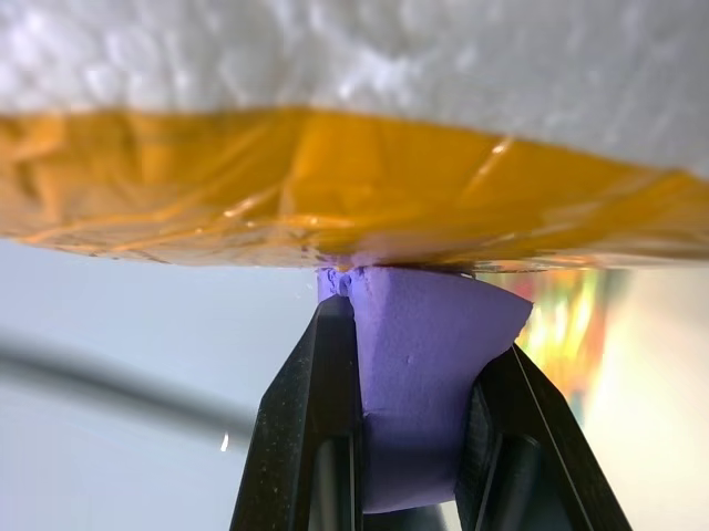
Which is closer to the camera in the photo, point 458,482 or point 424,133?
point 424,133

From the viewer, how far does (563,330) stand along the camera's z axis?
14.12 inches

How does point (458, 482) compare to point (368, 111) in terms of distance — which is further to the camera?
point (458, 482)

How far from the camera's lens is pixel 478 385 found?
2.69 inches

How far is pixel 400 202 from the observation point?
0.049m

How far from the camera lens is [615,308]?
1.229 ft

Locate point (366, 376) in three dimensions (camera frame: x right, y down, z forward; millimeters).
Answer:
(2, 16, 66)

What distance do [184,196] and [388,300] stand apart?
0.103 ft

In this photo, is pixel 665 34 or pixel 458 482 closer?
pixel 665 34

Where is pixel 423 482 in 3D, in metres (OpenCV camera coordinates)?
(0.011, 0.035, 0.071)

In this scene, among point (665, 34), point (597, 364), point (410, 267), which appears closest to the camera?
point (665, 34)

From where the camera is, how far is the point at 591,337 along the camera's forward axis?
362 mm

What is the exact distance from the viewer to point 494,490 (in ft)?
0.215

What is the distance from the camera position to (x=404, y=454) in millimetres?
68

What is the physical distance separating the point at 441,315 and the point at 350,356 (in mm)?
15

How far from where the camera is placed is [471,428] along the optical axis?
69mm

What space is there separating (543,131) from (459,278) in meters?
0.028

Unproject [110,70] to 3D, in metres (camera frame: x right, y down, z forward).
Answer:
(-0.020, -0.017, 0.036)

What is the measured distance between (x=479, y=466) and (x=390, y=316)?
2.7 cm

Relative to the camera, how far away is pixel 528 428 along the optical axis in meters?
0.061

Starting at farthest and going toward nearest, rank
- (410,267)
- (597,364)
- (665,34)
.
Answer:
(597,364)
(410,267)
(665,34)

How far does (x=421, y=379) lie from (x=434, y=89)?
43 mm

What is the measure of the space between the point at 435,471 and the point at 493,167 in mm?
51
